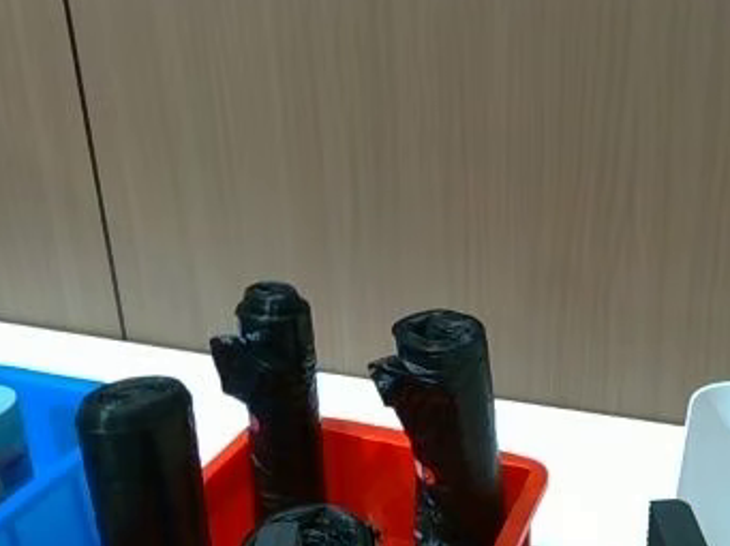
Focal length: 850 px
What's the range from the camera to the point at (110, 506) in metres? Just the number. 0.352
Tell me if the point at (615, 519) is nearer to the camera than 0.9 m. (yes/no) Yes
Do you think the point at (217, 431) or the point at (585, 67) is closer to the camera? point at (585, 67)
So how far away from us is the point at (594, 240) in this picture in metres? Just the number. 0.584
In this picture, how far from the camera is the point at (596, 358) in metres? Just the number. 0.616
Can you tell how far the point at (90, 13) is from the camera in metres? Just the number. 0.684
